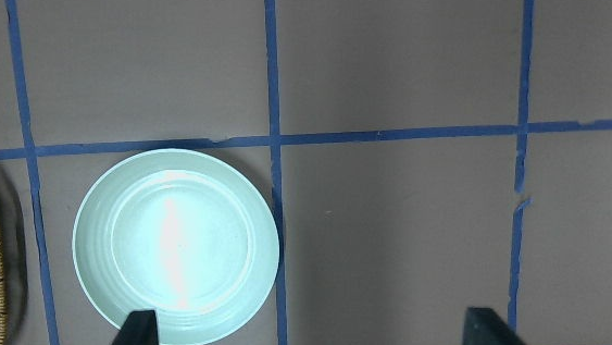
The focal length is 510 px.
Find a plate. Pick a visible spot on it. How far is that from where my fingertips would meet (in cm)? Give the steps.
Where the fingertips would meet: pixel (309, 323), depth ≈ 15.9 cm
Plate: pixel (174, 248), depth ≈ 50.7 cm
Forward = object depth - fingertip depth = 50.7 - 15.9 = 34.8 cm
Right of the fingertips ≈ -10.9 cm
Down from the fingertips ≈ 1.0 cm
Total distance = √(forward² + right² + down²) = √(34.8² + (-10.9)² + 1.0²) = 36.5 cm
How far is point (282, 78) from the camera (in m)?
0.483
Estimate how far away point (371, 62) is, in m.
0.480
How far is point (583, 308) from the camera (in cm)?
52.9
